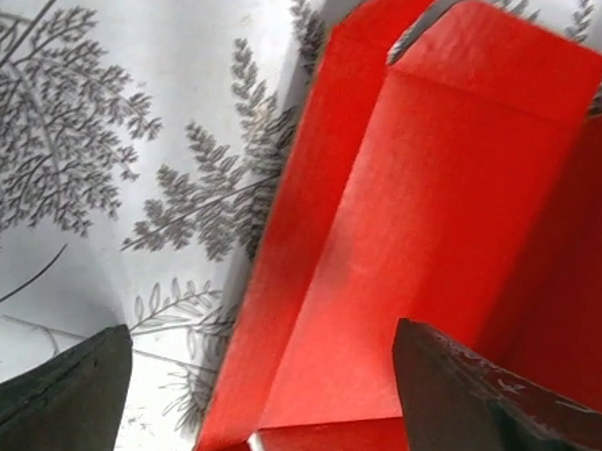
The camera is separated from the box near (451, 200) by 7.0 inches.
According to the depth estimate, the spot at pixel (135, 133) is 5.0 inches from the camera.
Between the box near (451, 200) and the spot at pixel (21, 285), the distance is 4.8 inches.
